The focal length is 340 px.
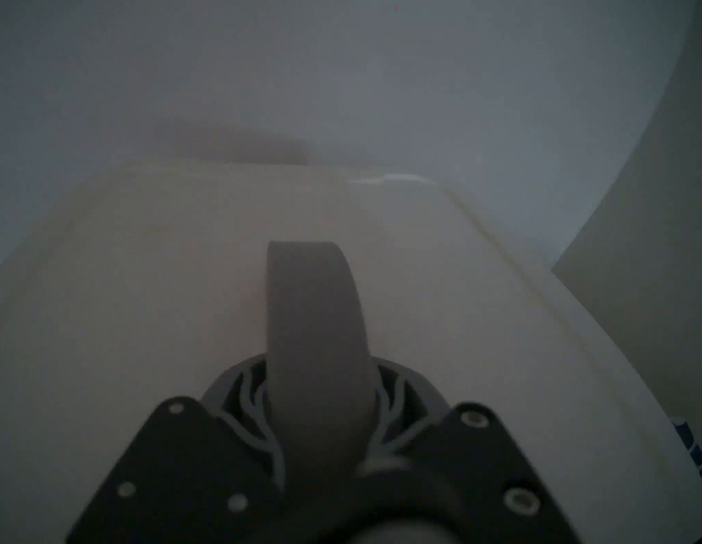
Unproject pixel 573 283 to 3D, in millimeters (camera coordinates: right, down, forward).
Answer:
(379, 23, 554)

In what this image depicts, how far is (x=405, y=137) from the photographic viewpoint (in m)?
0.357

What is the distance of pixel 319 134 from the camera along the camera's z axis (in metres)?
0.331

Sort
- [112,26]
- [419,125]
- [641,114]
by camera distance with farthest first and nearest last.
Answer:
[641,114], [419,125], [112,26]

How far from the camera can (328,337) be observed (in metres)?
0.104

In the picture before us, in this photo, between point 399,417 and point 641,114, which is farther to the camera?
point 641,114

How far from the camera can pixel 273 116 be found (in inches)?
12.11

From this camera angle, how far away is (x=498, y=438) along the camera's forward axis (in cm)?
7.3

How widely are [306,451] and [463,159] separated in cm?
38.6

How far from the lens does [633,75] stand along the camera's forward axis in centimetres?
35.6

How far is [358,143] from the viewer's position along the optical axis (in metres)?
0.349

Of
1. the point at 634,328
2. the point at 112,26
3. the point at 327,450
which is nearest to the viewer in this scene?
the point at 327,450

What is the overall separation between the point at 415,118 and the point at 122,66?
288 mm

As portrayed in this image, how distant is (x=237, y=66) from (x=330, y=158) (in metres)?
0.130

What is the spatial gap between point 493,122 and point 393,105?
0.126 m

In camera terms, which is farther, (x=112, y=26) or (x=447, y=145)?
(x=447, y=145)

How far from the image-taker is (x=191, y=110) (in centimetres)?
28.3

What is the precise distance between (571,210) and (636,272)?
0.134 metres

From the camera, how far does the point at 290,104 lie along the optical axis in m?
0.304

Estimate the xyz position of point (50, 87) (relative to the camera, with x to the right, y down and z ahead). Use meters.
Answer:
(-0.269, -0.164, 0.230)

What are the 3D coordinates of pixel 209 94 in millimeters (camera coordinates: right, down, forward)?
(-128, -162, 278)

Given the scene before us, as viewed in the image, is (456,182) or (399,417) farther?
(456,182)

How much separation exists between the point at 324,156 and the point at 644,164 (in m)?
0.471
